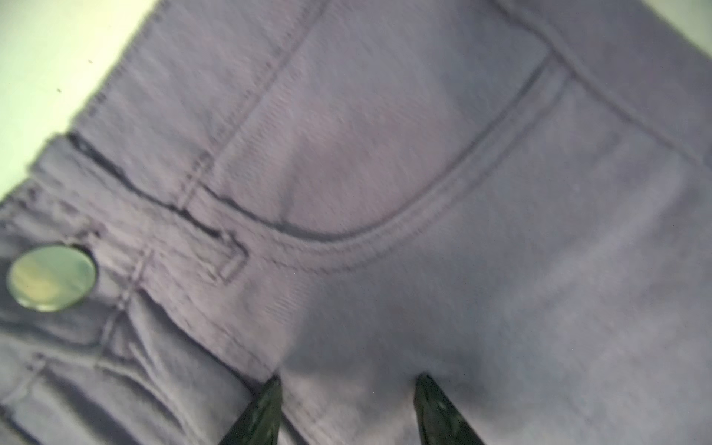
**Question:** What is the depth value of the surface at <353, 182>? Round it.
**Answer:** ~4 inches.

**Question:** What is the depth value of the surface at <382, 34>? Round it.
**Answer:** ~3 inches.

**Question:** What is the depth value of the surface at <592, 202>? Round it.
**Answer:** ~3 inches.

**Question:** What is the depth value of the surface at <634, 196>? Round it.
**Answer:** ~3 inches.

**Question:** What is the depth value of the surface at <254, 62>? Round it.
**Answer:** ~3 inches.

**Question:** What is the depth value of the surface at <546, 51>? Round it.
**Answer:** ~3 inches.

